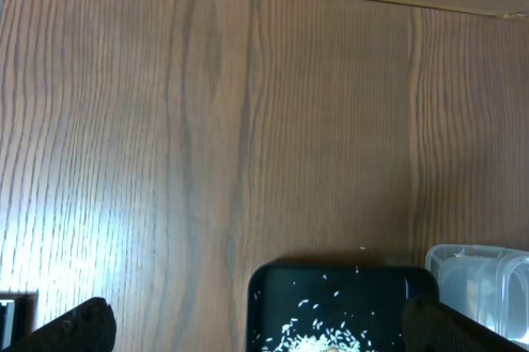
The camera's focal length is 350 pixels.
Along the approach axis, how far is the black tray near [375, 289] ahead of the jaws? Close to 21.6 centimetres.
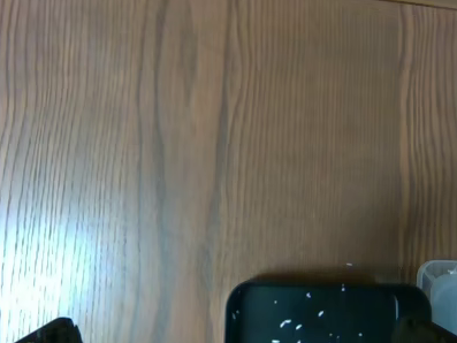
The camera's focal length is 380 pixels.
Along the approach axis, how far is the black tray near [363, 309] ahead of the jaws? Close to 21.6 centimetres.
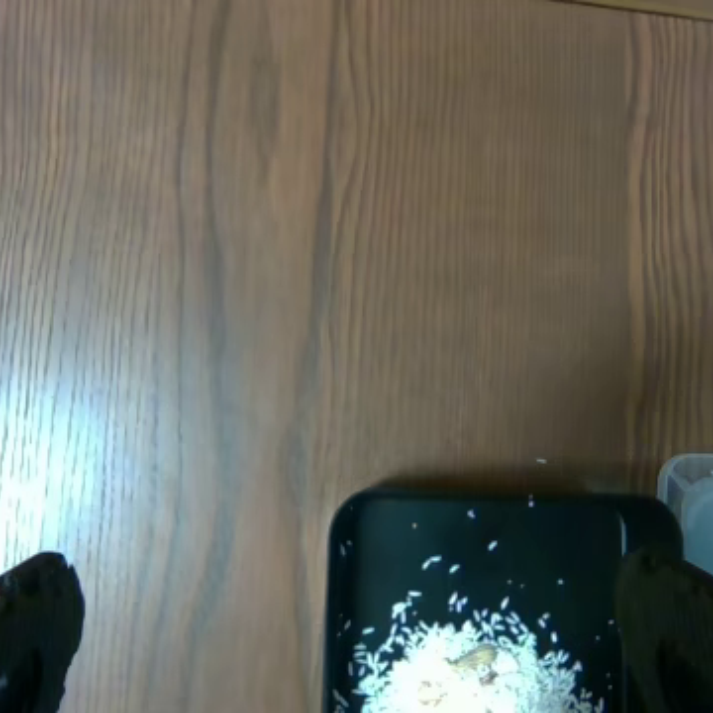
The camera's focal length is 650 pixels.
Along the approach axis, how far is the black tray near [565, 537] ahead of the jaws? Close to 21.7 centimetres.
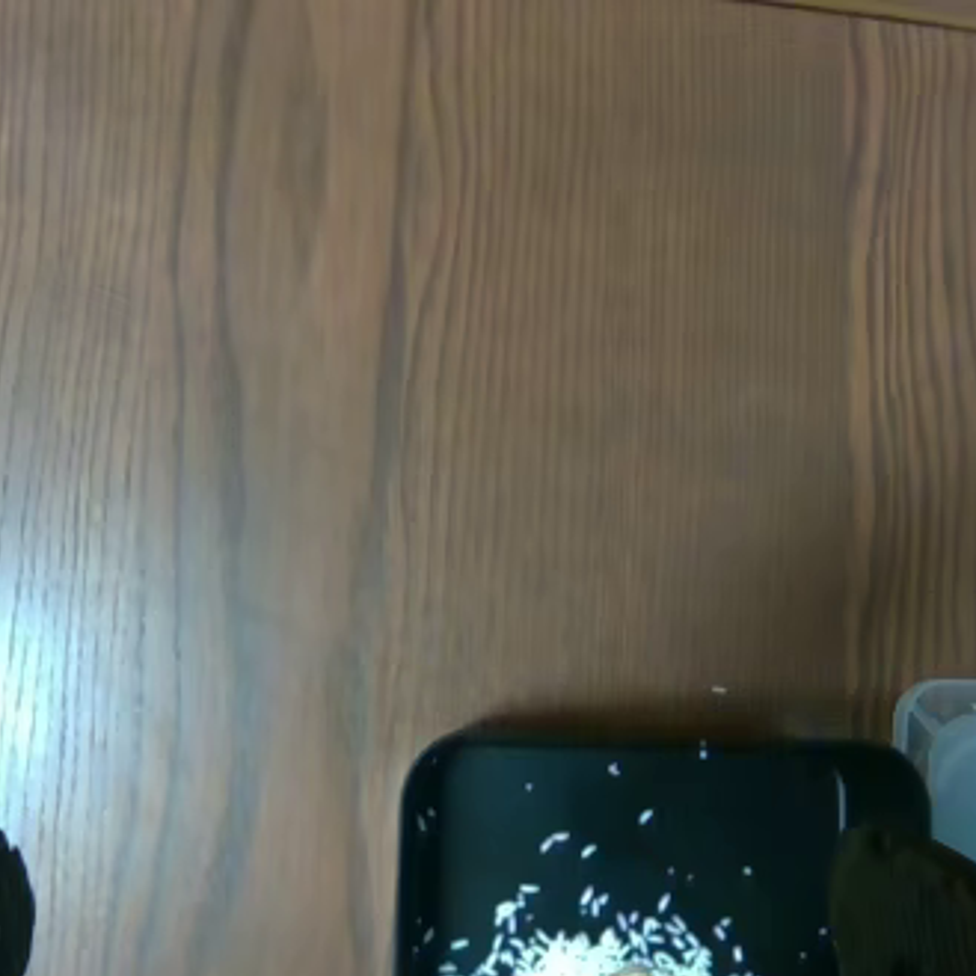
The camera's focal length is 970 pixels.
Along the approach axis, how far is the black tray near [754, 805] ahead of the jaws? Close to 21.6 centimetres.
